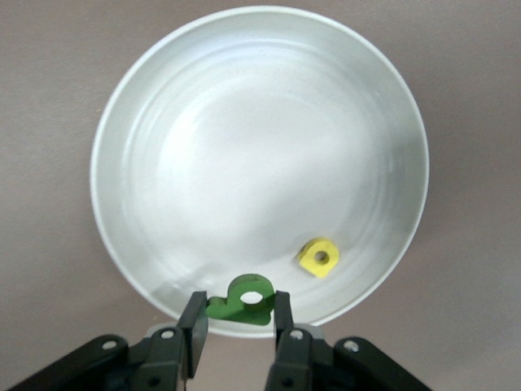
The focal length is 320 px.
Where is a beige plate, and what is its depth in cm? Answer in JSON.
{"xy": [244, 122], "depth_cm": 19.2}
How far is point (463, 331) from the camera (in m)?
0.261
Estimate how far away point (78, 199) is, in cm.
20.0
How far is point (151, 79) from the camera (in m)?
0.169
